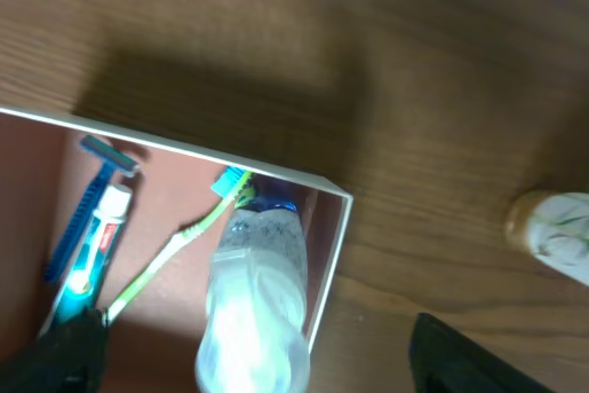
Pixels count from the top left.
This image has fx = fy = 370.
fingertips → the blue plastic razor seen at (118, 162) ... 19.1 cm
